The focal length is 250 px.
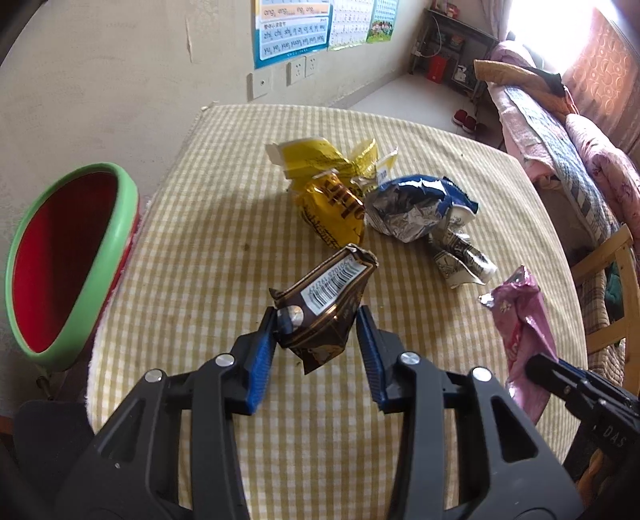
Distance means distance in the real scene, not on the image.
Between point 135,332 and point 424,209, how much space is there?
0.247m

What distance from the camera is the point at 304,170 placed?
18.7cm

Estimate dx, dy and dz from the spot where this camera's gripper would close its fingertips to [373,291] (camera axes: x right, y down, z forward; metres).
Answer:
(0.042, -0.005, 0.052)

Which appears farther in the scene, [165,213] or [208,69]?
[208,69]

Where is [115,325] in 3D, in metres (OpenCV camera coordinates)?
(-0.160, 0.058, 0.138)

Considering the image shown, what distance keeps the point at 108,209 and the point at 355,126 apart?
0.338 metres

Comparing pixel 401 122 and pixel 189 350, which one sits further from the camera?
pixel 401 122

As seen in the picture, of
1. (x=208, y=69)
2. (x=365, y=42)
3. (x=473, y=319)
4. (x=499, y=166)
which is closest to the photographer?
(x=473, y=319)

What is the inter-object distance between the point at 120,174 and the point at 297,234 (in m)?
0.196

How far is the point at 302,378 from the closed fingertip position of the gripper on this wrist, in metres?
0.052

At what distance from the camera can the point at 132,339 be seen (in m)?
0.139

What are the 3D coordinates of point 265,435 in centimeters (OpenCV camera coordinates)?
(-3.4, 11.9, 12.4)

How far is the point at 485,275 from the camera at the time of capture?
154 millimetres

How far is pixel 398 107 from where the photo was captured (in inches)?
50.52

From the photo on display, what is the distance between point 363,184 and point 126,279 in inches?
8.37

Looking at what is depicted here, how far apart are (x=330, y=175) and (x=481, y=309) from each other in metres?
0.174

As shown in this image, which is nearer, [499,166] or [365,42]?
[499,166]

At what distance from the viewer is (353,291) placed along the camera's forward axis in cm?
11.3

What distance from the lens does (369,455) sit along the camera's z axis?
120 mm

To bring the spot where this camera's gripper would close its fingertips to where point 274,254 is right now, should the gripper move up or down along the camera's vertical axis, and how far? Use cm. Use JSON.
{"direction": "up", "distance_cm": 3.2}

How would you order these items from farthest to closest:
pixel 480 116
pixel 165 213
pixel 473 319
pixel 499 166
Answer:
pixel 480 116
pixel 499 166
pixel 165 213
pixel 473 319

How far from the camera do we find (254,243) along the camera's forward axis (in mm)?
192

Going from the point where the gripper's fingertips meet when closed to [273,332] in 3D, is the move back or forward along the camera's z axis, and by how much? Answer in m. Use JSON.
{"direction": "back", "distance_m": 0.027}

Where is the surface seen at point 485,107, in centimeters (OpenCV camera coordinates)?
(142.9, -122.8, 147.6)

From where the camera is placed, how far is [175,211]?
0.201 meters

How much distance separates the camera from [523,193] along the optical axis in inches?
11.06

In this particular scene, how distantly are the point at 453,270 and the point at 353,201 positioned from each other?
9.4cm
